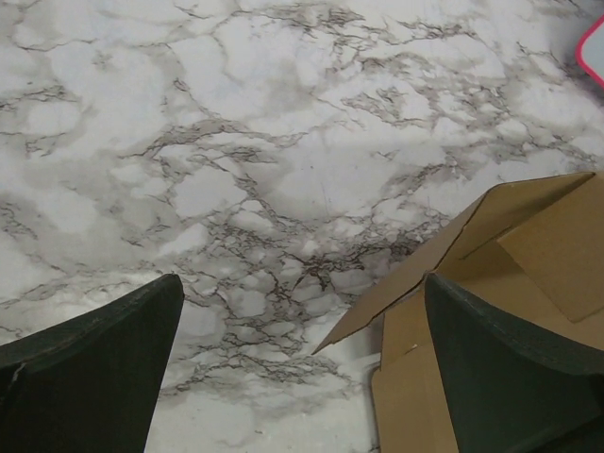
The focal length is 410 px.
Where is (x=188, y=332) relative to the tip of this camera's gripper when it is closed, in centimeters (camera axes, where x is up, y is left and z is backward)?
(-6.2, 8.8, -17.0)

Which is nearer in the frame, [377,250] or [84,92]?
[84,92]

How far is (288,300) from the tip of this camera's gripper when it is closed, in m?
0.201

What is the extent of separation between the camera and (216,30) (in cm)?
36.9

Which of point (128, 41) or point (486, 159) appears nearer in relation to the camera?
point (128, 41)

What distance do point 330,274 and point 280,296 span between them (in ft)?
0.161

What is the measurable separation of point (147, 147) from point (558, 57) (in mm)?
498

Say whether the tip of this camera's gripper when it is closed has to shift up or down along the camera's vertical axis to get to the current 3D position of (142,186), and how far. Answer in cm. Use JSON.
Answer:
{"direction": "up", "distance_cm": 5.2}

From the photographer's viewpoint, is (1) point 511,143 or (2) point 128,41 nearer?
(2) point 128,41

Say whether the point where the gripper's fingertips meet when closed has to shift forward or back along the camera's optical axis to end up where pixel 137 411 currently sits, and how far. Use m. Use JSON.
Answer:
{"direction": "back", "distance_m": 0.035}

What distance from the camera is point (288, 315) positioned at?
34.3cm

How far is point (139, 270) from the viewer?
317 millimetres

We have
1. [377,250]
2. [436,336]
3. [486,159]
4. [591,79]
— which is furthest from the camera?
[591,79]

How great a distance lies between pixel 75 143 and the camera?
0.319 m

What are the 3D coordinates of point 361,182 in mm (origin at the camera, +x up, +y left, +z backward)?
(41, -57, -385)

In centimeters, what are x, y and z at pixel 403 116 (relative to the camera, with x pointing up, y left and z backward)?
(11.2, -10.4, -41.2)

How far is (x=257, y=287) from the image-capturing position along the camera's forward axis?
1.115 feet

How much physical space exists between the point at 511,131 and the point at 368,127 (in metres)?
0.182

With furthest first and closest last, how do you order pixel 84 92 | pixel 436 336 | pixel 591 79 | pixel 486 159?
pixel 591 79
pixel 486 159
pixel 84 92
pixel 436 336

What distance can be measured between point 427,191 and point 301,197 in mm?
133

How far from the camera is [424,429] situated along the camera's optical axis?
0.357 m

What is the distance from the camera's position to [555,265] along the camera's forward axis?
0.197 meters

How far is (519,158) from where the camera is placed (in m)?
0.448

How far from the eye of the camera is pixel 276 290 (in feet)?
1.129

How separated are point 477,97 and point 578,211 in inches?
11.37

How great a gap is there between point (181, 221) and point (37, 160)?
111mm

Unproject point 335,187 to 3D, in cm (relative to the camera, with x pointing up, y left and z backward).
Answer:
(3.6, -3.1, -37.6)
